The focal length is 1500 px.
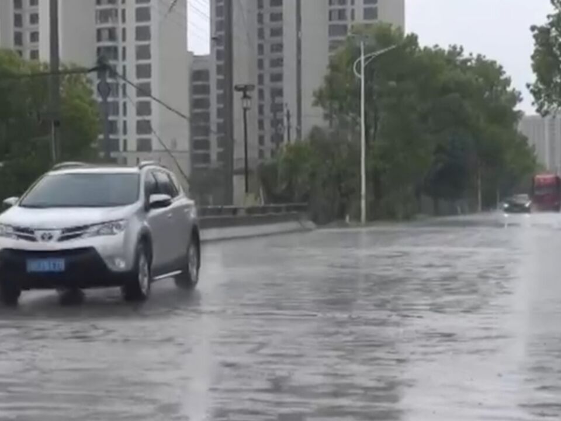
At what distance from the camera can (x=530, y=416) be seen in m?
8.79

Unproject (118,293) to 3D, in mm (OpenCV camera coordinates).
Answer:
(-1999, 1030, 18573)

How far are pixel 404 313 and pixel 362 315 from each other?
489 mm

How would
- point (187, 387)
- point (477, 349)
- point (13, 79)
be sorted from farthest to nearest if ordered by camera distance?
1. point (13, 79)
2. point (477, 349)
3. point (187, 387)

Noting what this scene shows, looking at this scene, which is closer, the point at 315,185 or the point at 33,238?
the point at 33,238

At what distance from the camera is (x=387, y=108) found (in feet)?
257

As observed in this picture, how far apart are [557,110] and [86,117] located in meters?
20.9

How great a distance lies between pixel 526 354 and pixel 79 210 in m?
6.71

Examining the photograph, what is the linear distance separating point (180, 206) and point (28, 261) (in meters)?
3.50

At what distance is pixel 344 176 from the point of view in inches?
2983

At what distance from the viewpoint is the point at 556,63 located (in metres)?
63.9

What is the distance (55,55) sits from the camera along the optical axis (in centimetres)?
3413

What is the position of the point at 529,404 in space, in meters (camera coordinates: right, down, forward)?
(1.54, 1.20, 9.25)

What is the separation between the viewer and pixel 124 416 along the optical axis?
28.7ft

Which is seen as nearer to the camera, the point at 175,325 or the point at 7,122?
the point at 175,325

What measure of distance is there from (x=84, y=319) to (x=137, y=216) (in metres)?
2.64

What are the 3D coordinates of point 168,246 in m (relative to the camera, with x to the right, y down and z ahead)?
(-1.39, 0.45, 18.60)

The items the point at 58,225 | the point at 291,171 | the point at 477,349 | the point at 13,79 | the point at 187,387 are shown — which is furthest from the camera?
the point at 291,171

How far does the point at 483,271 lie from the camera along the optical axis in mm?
22760

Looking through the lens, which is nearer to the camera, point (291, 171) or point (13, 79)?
point (13, 79)

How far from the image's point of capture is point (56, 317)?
1515 cm

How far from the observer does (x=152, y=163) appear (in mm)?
19272

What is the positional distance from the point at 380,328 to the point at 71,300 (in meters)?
4.92
